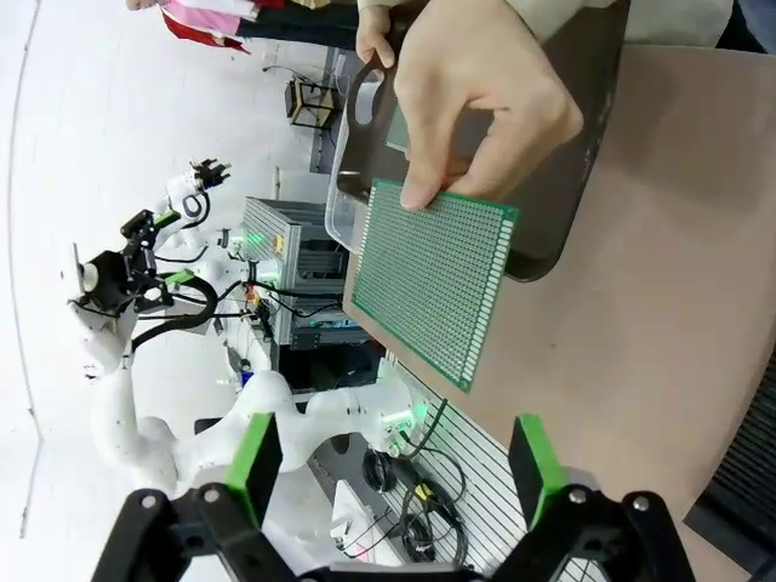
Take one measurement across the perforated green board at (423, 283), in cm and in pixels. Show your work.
Real span ~ 8.5 cm
Opposite edges: (407, 345), (447, 194)
Apparent span = sqrt((447 - 407)**2 + (345 - 194)**2) = 156 px
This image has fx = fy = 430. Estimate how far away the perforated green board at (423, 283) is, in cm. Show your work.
Depth = focal length * real span / apparent span = 430 * 8.5 / 156 = 23.4 cm
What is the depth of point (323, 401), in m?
0.988
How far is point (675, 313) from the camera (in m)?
0.402
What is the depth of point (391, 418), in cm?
103.0
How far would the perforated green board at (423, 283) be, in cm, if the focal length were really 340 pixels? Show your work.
Depth = focal length * real span / apparent span = 340 * 8.5 / 156 = 18.5 cm
